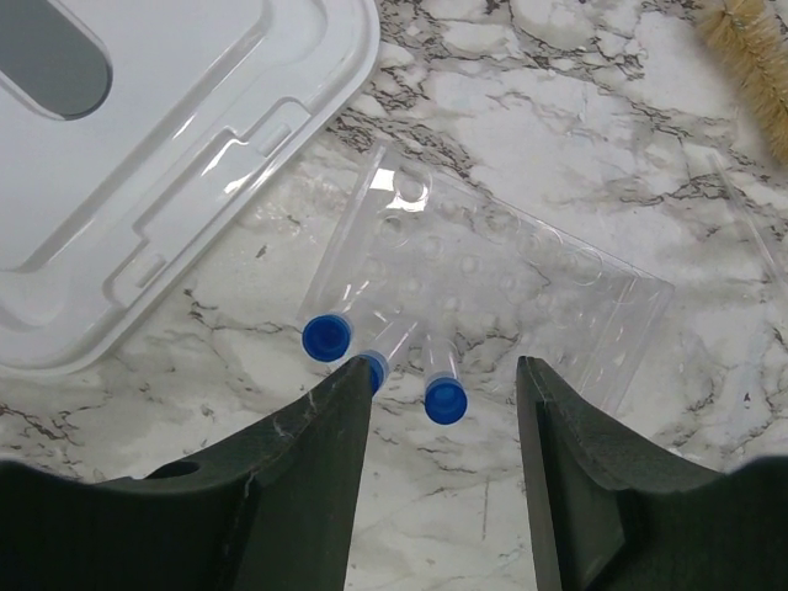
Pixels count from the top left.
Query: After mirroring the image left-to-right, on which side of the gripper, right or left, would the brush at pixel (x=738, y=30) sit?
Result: Left
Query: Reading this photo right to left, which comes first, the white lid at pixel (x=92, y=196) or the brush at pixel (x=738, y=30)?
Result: The brush
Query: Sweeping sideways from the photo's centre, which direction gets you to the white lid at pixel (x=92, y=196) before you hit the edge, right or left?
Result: Left
